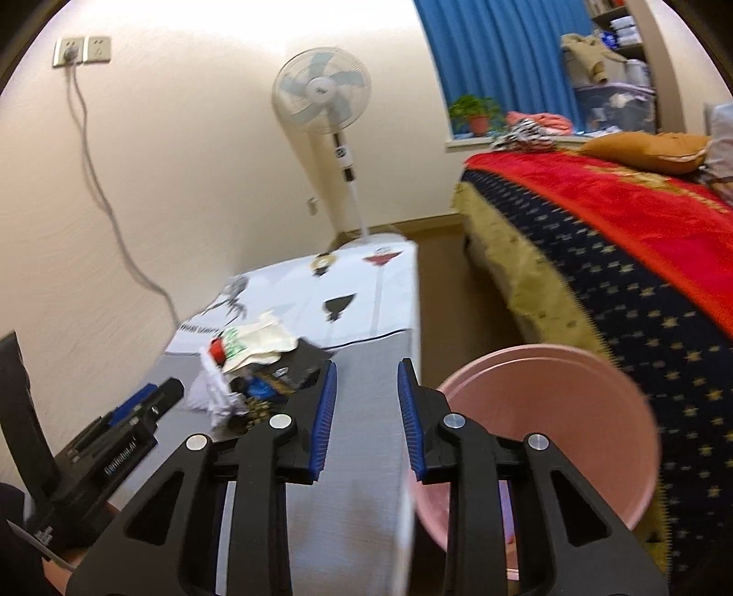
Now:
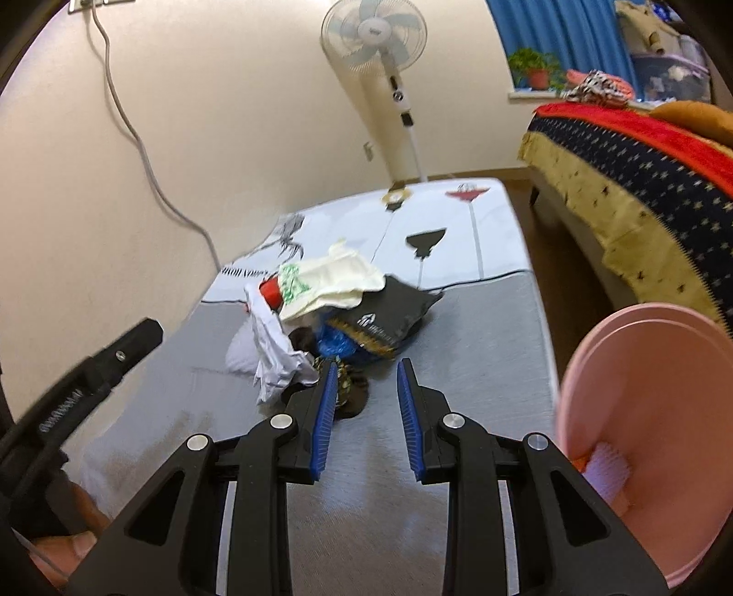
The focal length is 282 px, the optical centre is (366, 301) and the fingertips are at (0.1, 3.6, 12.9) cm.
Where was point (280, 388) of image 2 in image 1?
[224, 417]
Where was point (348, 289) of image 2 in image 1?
[269, 351]
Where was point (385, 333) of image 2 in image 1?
[292, 381]
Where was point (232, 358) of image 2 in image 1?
[191, 399]
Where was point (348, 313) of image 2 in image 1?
[269, 367]
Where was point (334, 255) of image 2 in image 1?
[263, 323]
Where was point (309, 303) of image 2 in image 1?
[242, 360]
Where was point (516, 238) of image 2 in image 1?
[408, 299]
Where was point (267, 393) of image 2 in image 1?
[216, 420]
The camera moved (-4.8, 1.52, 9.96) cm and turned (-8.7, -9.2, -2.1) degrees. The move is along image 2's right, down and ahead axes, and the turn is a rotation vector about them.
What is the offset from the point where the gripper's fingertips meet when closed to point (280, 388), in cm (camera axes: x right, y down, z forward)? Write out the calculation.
Same point in image 1: (224, 417)
Lens distortion: too large to triangulate
Estimated depth ≈ 17.3 cm
Right of the camera ≈ -5.6 cm
Down from the camera ≈ 5.7 cm
From the fingertips = (right, down, depth) − fingertips = (-5.6, 5.7, 17.3) − (0.1, 3.6, 12.9) = (-5.7, 2.1, 4.4) cm
If I closed now, would that point be between the fingertips? no
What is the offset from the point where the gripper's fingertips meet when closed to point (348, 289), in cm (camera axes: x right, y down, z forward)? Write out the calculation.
Same point in image 1: (269, 351)
Lens distortion: too large to triangulate
Estimated depth ≈ 23.7 cm
Right of the camera = (x − centre x) × depth / focal length = (348 − 366) × 23.7 / 282 = -1.5 cm
Down from the camera = (y − centre y) × depth / focal length = (289 − 301) × 23.7 / 282 = -1.0 cm
From the fingertips = (right, down, depth) − fingertips = (-1.5, -1.0, 23.7) − (0.1, 3.6, 12.9) = (-1.6, -4.6, 10.8) cm
If I closed now, would that point be between the fingertips? no
